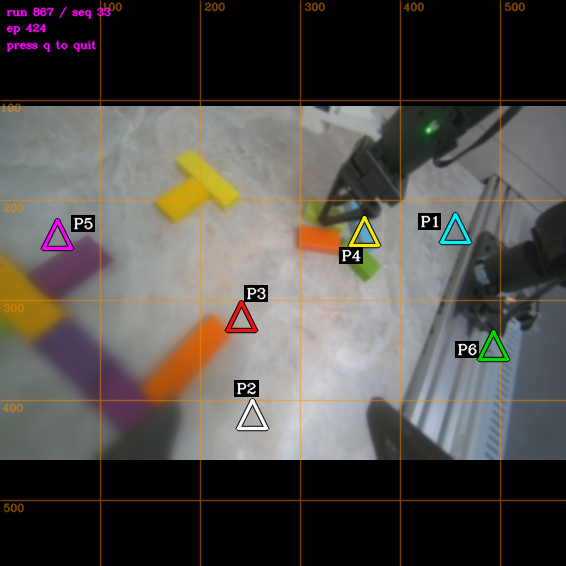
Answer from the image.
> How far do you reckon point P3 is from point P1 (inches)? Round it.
17 inches
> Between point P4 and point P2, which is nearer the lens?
point P2
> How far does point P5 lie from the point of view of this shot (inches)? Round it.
8 inches
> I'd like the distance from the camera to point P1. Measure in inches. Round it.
15 inches
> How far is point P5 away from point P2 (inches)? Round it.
11 inches
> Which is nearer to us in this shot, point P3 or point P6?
point P3
